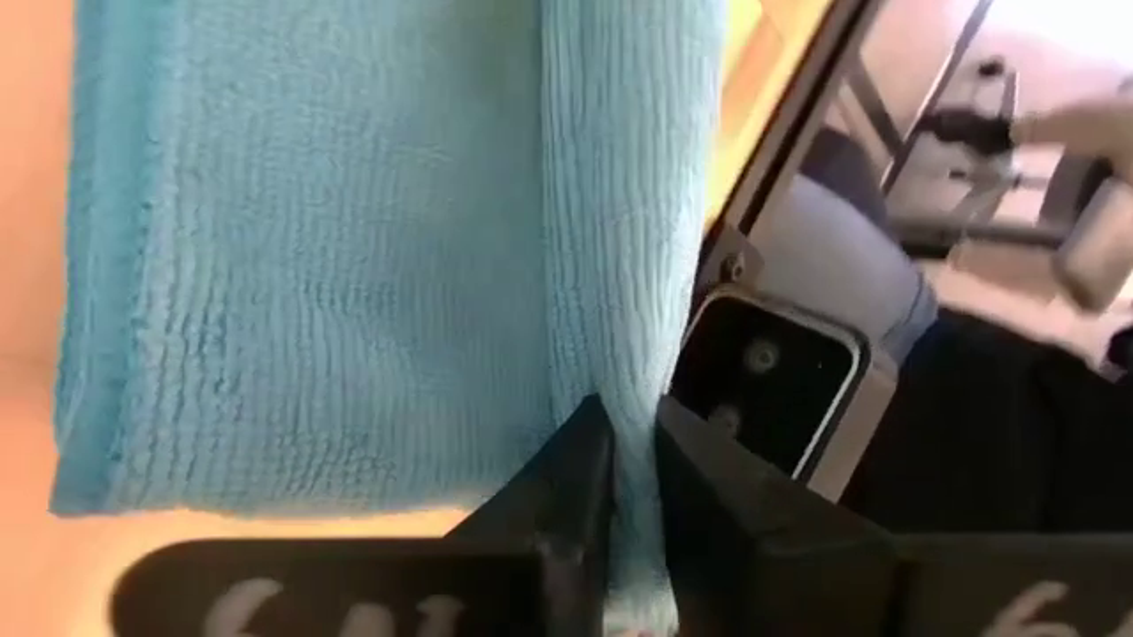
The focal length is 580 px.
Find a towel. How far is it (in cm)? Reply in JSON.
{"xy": [356, 232], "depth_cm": 10.5}
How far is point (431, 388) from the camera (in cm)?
11.0
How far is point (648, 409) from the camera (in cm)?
9.9
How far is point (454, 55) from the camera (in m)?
0.109
